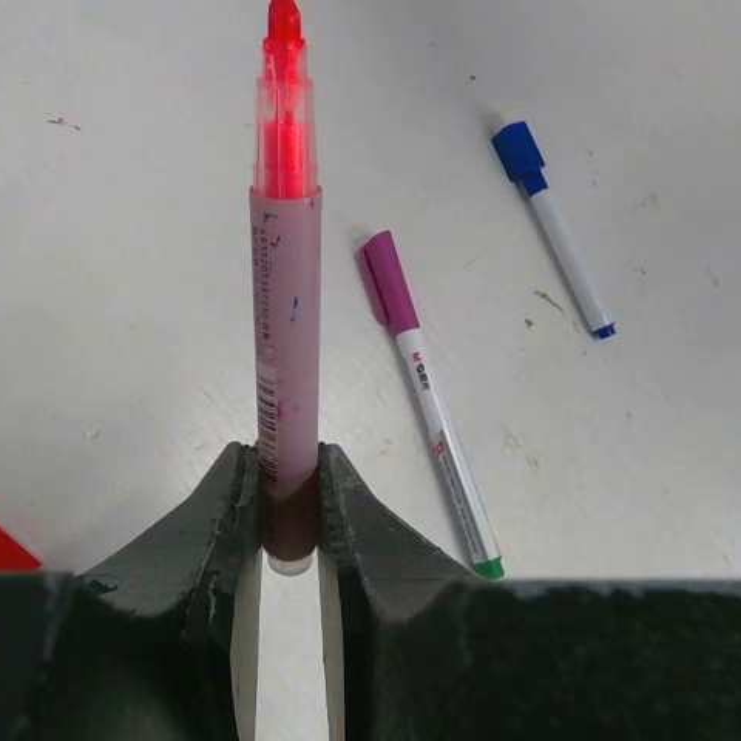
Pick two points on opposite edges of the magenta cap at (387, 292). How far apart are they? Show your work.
Physical size ≈ 3.9 cm
Edge pixels: (371, 238), (400, 332)
Size in pixels = √((400 − 371)² + (332 − 238)²) = 98 px
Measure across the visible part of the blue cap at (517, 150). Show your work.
Physical size ≈ 3.2 cm
Edge pixels: (505, 126), (537, 191)
Size in pixels = √((537 − 505)² + (191 − 126)²) = 72 px
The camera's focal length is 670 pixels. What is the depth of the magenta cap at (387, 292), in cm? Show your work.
Depth = focal length × physical size ÷ size in pixels = 670 × 3.9 ÷ 98 = 26.7 cm
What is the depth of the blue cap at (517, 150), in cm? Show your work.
Depth = focal length × physical size ÷ size in pixels = 670 × 3.2 ÷ 72 = 29.8 cm
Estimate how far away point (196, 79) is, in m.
0.269
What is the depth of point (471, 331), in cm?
27.6
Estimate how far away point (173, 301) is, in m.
0.244
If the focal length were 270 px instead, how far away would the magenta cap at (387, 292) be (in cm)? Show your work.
Depth = focal length × physical size ÷ size in pixels = 270 × 3.9 ÷ 98 = 10.7 cm
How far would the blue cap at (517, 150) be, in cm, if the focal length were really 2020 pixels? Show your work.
Depth = focal length × physical size ÷ size in pixels = 2020 × 3.2 ÷ 72 = 89.8 cm
